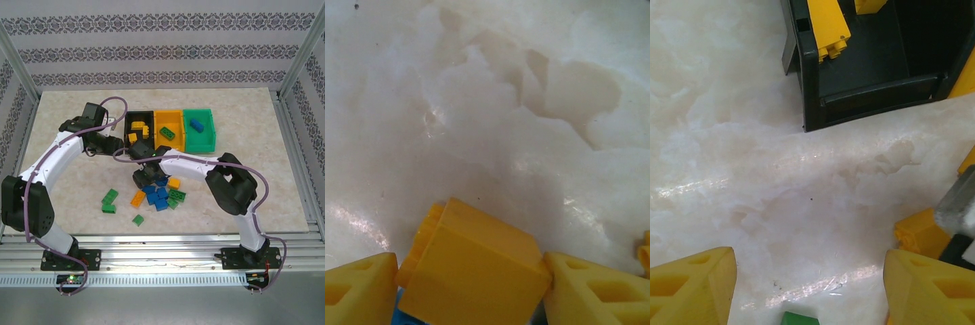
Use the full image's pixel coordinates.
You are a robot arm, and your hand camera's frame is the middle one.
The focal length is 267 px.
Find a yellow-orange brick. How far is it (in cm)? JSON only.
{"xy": [477, 285], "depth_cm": 8.0}
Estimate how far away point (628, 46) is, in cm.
9.9
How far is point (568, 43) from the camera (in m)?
0.099
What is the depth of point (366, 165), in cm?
10.9
